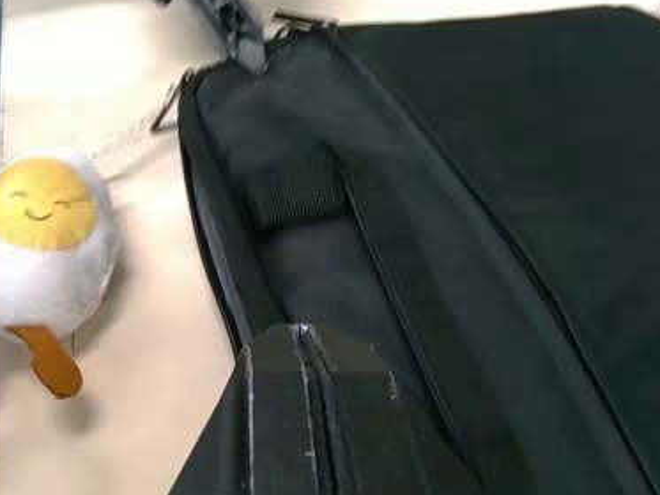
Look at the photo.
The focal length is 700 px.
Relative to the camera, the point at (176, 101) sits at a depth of 35 cm.
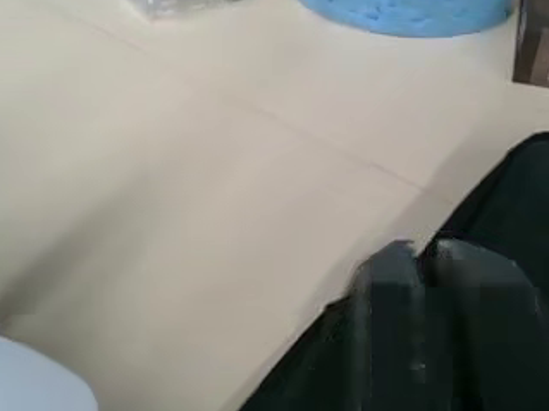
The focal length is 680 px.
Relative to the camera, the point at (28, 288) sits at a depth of 29 cm.
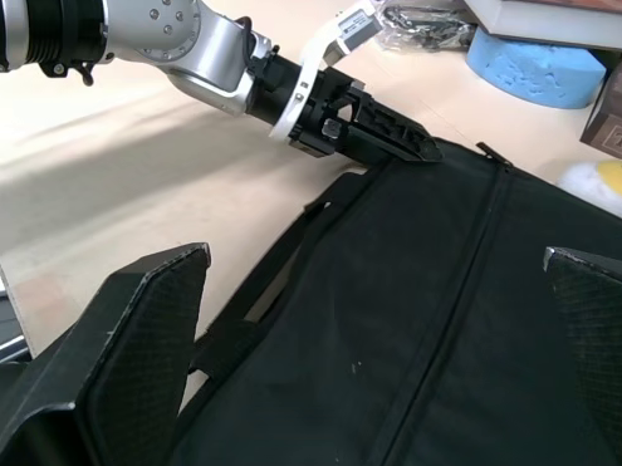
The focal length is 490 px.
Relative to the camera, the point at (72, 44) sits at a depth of 27 cm.
